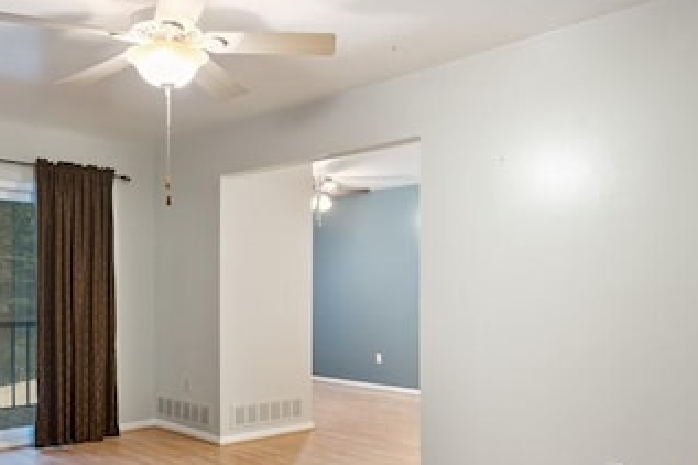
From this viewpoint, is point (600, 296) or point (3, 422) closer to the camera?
point (600, 296)

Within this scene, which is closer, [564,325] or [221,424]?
[564,325]

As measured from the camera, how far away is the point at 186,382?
5453mm

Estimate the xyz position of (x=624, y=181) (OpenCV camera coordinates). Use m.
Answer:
(1.21, -0.21, 3.25)

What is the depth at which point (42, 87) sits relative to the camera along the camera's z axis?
4.09 meters

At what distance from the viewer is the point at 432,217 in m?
3.89

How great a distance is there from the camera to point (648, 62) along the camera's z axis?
322 cm

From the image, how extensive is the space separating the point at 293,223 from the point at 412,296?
262 centimetres

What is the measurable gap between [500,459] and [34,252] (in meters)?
3.74

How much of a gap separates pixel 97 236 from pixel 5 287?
2.67 ft

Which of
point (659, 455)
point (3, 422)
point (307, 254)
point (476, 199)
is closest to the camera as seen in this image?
point (659, 455)

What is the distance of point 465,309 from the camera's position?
372 centimetres

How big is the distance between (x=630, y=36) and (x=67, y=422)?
4.42m

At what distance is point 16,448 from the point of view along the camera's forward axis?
4689 mm

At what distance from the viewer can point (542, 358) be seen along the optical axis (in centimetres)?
343

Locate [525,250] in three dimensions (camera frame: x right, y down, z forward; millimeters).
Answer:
(862, 101, 3533)

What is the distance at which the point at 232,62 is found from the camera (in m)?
3.79

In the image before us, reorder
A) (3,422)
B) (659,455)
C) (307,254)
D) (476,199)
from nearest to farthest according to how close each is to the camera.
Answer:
(659,455) < (476,199) < (3,422) < (307,254)

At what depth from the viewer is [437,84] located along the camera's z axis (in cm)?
393

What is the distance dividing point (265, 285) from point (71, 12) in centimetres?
303

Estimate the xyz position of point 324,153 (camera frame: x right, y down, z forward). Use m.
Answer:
(-0.18, -0.51, 4.50)

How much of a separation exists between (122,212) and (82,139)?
68 centimetres

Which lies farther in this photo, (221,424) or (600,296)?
(221,424)
